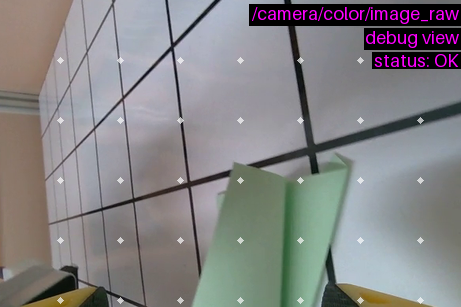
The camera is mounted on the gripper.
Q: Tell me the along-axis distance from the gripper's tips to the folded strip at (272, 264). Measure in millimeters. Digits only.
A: 40
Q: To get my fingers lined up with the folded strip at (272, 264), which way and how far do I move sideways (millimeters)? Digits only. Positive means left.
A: -26
